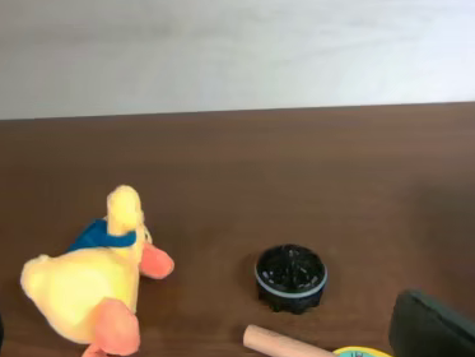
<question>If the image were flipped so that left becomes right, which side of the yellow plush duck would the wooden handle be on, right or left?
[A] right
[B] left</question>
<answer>B</answer>
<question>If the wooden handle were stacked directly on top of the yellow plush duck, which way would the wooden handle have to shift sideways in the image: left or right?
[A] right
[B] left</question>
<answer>B</answer>
